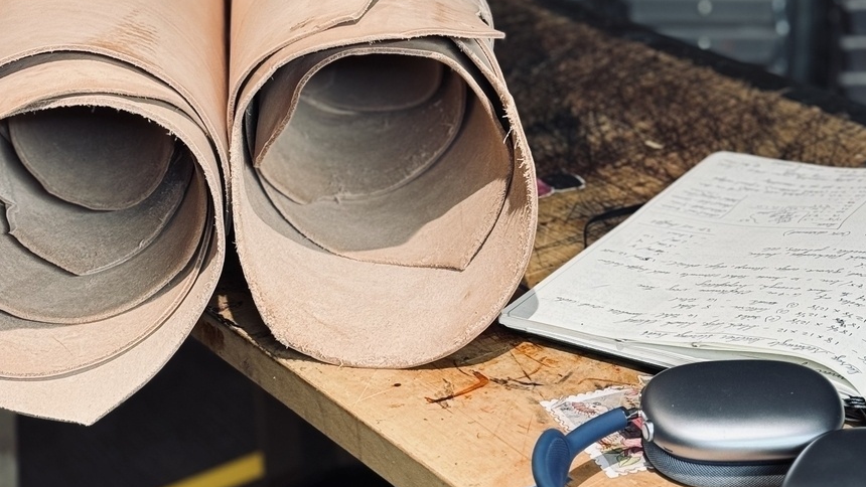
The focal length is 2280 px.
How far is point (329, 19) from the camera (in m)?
1.277
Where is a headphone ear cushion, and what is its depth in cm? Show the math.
Location: (716, 471)
Edge pixels: (647, 462), (781, 481)
Size in pixels = √((781 − 647)² + (481 − 462)²) = 135 px
True size ≈ 6.9 cm
Distance from the camera = focal length × true size ÷ size in pixels = 2280 × 6.9 ÷ 135 = 116.5 cm
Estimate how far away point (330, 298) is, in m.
1.324
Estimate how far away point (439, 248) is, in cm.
136.7
